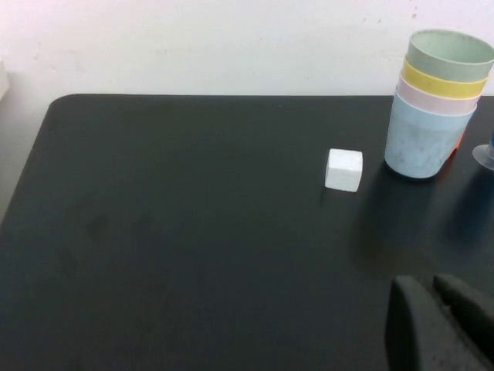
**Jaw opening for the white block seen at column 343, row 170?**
36 millimeters

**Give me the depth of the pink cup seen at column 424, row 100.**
446 millimeters

